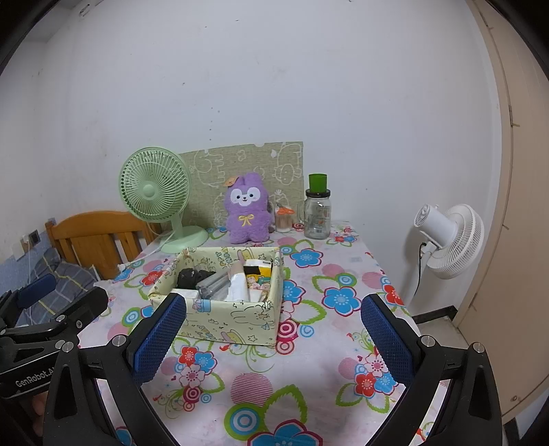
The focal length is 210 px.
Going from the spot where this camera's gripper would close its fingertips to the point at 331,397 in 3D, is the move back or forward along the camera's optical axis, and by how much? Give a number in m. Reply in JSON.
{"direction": "forward", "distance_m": 0.082}

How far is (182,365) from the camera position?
264 millimetres

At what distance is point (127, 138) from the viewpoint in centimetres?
61.7

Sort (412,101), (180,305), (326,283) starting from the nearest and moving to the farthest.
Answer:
(180,305) < (326,283) < (412,101)

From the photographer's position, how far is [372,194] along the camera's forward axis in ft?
2.295

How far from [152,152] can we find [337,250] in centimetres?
55.7

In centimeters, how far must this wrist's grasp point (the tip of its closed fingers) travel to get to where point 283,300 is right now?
28.5

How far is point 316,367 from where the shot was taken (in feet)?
0.851

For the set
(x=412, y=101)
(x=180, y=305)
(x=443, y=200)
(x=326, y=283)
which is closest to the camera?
(x=180, y=305)

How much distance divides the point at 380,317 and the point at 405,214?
0.809 m

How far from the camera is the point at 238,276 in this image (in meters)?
0.365

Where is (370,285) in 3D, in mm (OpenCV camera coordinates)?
(210, 108, 413)

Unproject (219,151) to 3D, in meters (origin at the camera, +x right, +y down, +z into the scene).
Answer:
(-0.180, -0.280, 0.657)

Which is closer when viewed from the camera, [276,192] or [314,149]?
[314,149]

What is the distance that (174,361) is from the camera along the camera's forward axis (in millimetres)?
270

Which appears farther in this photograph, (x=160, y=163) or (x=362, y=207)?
(x=362, y=207)

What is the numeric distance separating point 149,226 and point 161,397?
66.4 cm

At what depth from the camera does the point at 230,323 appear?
0.915 ft

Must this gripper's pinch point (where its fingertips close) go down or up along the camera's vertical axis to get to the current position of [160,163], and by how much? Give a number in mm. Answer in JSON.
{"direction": "up", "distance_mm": 220}

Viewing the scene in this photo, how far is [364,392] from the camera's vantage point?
0.207m

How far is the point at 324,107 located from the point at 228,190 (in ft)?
1.376

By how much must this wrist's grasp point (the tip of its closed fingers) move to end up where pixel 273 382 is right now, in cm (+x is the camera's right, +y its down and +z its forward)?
(0.0, 16.8, 11.4)

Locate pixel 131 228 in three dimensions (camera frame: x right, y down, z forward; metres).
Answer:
(-0.586, -0.028, 0.737)

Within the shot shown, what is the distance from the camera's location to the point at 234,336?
292 millimetres

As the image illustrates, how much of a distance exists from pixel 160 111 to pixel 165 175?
33.6 cm

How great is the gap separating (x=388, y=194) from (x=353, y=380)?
26.33 inches
